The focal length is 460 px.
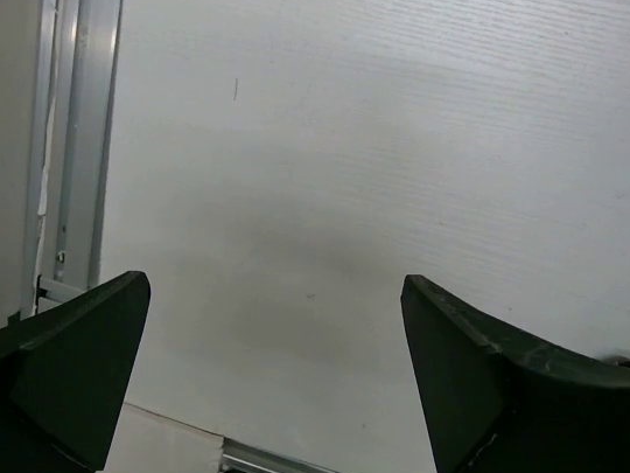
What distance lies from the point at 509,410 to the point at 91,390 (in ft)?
0.304

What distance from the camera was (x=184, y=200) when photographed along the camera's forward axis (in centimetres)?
30.2

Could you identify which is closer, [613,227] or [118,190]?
[613,227]

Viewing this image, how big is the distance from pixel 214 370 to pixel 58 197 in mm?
174

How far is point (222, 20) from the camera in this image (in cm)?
26.7

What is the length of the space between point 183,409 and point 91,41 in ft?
0.892

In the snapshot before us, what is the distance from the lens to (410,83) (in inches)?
10.37

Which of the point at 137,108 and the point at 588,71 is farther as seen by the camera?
the point at 137,108

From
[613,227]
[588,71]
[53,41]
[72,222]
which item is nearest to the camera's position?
[588,71]

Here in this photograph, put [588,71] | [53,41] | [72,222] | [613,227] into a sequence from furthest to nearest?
1. [72,222]
2. [53,41]
3. [613,227]
4. [588,71]

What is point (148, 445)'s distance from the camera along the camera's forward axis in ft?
1.173

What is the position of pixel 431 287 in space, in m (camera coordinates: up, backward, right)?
(-0.014, -0.127, 0.032)

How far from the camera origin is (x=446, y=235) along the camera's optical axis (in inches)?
11.22

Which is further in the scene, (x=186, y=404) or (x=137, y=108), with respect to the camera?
(x=186, y=404)

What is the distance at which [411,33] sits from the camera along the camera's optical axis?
10.09 inches

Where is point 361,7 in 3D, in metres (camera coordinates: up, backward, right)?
(0.128, -0.256, 0.026)

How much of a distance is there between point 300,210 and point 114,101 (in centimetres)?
14.1

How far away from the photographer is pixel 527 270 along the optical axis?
0.284 meters

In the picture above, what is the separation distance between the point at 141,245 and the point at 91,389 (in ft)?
0.721

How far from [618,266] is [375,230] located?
5.62 inches

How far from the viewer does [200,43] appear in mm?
272

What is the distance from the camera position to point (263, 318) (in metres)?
0.318

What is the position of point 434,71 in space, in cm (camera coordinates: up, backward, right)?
(9.3, -26.0, 6.7)
